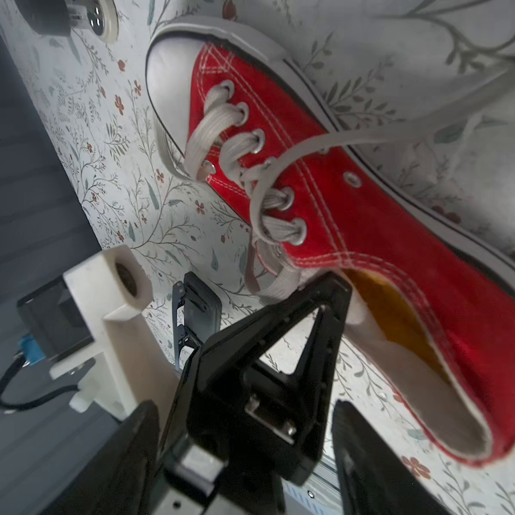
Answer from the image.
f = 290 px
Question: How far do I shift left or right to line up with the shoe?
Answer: Right by 7.1 cm.

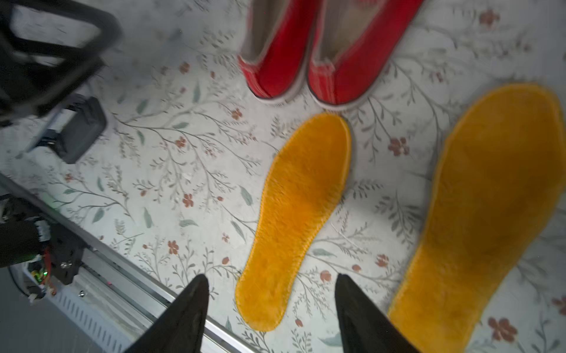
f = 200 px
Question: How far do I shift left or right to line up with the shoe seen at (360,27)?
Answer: Right by 6.7 cm.

